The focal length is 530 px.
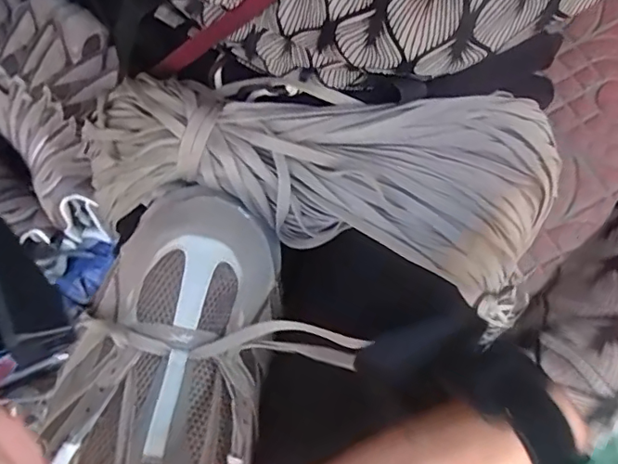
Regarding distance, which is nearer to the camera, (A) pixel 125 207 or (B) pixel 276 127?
(B) pixel 276 127

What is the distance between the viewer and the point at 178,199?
1.157 ft

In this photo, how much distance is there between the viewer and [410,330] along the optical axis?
272 millimetres

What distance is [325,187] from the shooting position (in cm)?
34.0

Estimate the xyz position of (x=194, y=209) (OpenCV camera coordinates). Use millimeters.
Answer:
(-73, -14, 336)

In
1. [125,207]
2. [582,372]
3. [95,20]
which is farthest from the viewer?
[95,20]

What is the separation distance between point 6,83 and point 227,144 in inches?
23.24

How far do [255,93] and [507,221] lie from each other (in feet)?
0.642

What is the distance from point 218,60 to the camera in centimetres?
37.2

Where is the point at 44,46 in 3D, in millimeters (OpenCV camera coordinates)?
(-392, -274, 783)

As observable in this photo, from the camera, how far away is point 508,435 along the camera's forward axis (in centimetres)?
20.8

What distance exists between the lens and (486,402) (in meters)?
0.216

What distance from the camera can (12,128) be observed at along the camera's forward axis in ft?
2.482

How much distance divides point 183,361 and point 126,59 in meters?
0.270

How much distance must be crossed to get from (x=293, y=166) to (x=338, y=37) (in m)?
0.102

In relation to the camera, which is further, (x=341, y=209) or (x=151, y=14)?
(x=151, y=14)

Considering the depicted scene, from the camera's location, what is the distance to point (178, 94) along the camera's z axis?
359 mm

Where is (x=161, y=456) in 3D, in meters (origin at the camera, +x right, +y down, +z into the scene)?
(-0.079, 0.121, 0.285)

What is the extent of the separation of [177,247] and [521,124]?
0.818 feet

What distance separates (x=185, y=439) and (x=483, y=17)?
25.9 cm

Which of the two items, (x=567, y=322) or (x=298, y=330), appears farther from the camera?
(x=298, y=330)

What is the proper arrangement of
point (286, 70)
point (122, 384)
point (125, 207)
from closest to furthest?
1. point (122, 384)
2. point (286, 70)
3. point (125, 207)

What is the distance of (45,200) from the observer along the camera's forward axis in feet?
2.344
